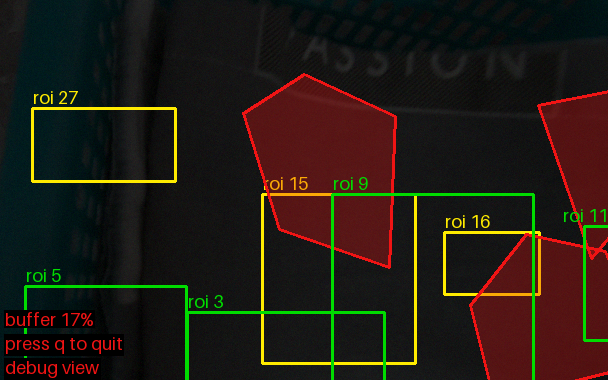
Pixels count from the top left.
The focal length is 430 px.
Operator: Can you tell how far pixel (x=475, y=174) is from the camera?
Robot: Pixel (x=475, y=174) has a depth from the camera of 0.154 m.
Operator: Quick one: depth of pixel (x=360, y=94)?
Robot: From the lens, pixel (x=360, y=94) is about 0.148 m away.
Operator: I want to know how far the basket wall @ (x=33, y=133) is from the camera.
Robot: The camera is separated from the basket wall @ (x=33, y=133) by 0.074 m.
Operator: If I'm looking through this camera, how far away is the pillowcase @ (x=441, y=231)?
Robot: The camera depth at the pillowcase @ (x=441, y=231) is 0.151 m.
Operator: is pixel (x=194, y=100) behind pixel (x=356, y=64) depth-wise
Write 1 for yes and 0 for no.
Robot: 0
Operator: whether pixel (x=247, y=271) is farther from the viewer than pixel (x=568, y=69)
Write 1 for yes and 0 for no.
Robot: 0
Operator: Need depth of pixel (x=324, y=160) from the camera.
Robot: From the viewpoint of this photo, pixel (x=324, y=160) is 0.140 m away.
